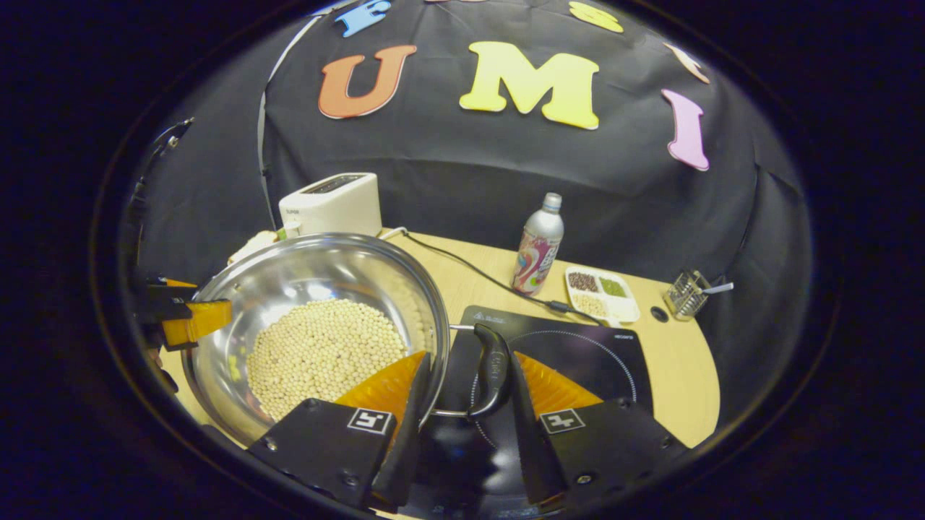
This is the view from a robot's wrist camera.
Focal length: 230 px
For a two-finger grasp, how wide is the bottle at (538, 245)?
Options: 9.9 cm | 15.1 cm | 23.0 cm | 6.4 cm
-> 6.4 cm
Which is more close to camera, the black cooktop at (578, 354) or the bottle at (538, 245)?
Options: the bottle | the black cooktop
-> the black cooktop
